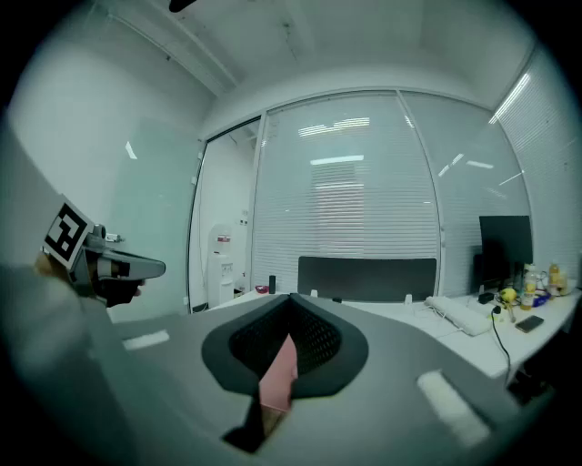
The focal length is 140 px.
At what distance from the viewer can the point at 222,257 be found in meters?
1.815

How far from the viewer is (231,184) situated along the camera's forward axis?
2275 millimetres

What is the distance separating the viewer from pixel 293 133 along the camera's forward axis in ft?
3.208

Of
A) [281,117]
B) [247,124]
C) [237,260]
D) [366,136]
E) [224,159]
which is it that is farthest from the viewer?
[237,260]

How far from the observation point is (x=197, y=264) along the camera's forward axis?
1.679 metres

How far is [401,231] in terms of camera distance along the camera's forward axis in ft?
2.122

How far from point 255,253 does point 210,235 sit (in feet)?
4.340

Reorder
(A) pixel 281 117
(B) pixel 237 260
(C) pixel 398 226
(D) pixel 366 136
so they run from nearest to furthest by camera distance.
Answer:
1. (C) pixel 398 226
2. (D) pixel 366 136
3. (A) pixel 281 117
4. (B) pixel 237 260

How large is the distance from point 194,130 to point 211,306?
246.9 centimetres

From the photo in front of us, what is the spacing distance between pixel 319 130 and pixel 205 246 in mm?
2007

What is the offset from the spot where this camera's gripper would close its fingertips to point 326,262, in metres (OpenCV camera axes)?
(0.203, 0.146, 0.638)

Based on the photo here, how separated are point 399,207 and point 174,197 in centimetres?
193.9

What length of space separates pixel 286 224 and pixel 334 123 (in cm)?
83.5

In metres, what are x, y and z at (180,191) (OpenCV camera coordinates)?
(-1.214, -0.386, 1.236)

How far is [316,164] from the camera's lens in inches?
34.42

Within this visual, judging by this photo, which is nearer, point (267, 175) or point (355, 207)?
point (355, 207)

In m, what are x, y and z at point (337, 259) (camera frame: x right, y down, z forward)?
(0.252, 0.181, 0.725)

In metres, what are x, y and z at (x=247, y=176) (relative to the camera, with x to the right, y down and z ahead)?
(-0.918, -1.058, 2.696)

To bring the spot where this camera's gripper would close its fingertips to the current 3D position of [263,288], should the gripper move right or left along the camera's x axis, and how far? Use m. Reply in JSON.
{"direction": "left", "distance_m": 0.177}

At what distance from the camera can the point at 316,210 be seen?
84.2 centimetres

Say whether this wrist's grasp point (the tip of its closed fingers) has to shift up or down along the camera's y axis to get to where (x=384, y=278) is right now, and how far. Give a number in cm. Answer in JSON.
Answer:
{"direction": "down", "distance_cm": 21.6}

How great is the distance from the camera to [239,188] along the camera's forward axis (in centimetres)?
248.1

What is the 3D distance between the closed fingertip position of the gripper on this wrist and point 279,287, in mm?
839

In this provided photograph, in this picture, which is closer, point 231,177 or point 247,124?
point 247,124

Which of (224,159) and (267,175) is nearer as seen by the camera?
(267,175)

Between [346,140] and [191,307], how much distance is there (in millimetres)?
2241

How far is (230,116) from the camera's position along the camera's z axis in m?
1.282
